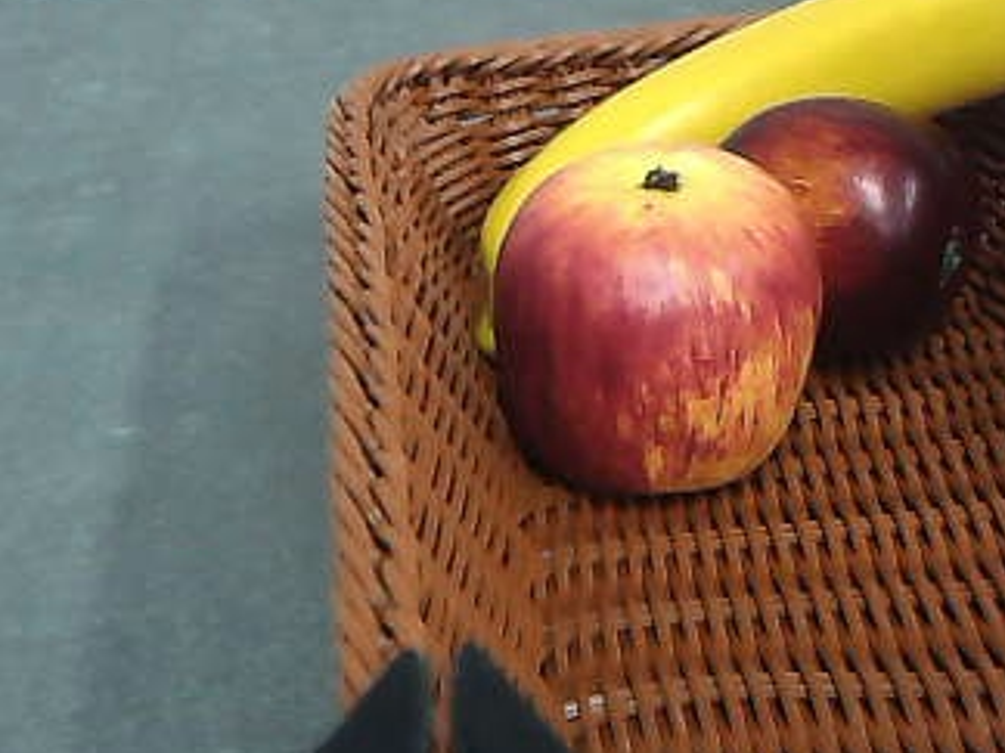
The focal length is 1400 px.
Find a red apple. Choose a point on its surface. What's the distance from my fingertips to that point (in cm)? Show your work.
Where the fingertips would meet: pixel (453, 690), depth ~ 12.3 cm
Red apple: pixel (656, 271), depth ~ 27.5 cm
Ahead = object depth - fingertip depth = 27.5 - 12.3 = 15.2 cm
Right of the fingertips ~ 4.1 cm
Down from the fingertips ~ -4.5 cm
Straight-line distance = sqrt(ahead**2 + right**2 + down**2) = sqrt(15.2**2 + 4.1**2 + (-4.5)**2) = 16.4 cm
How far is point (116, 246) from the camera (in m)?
0.454
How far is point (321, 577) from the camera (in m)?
0.313
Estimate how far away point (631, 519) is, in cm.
30.7
